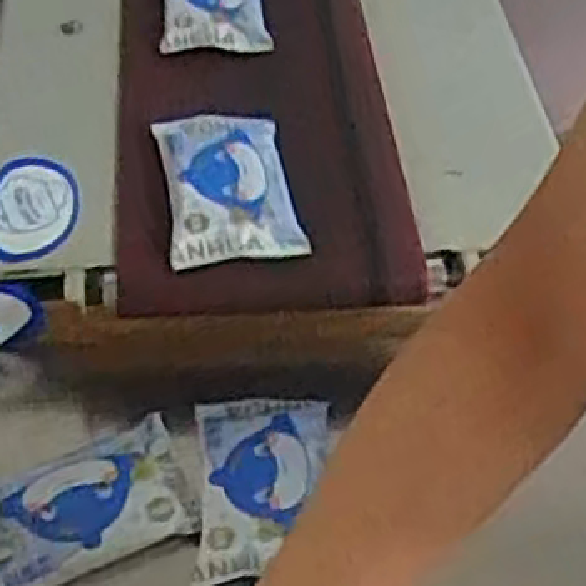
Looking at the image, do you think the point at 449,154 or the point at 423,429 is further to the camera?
the point at 449,154

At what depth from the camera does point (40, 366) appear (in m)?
0.797

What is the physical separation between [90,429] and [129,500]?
0.455 feet

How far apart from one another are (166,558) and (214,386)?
0.545 ft

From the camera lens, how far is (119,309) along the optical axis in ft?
2.384

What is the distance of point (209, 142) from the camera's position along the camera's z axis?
0.786 metres

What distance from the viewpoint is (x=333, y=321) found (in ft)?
2.547

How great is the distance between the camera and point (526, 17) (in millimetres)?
1790

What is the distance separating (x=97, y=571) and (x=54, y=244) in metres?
0.219

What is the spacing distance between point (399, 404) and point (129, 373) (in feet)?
1.224

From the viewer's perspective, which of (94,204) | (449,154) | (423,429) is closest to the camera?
(423,429)

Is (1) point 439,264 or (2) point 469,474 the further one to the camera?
(1) point 439,264

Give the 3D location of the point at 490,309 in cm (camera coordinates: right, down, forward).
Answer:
(7.6, 0.6, 44.0)

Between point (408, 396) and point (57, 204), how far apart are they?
0.390 metres

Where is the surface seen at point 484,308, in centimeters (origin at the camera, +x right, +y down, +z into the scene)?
(7.4, 0.6, 44.1)

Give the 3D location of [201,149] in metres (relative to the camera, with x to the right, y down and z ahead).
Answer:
(-0.064, -0.101, 0.781)

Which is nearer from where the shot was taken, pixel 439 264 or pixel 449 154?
pixel 439 264

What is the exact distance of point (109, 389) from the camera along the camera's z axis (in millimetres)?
809

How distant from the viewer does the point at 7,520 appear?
66.9 centimetres

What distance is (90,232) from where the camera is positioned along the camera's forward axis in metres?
0.890

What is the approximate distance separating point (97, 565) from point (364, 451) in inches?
10.74

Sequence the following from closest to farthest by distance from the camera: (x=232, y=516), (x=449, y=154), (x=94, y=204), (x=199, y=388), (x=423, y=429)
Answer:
1. (x=423, y=429)
2. (x=232, y=516)
3. (x=199, y=388)
4. (x=94, y=204)
5. (x=449, y=154)

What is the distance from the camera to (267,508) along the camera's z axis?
670 millimetres
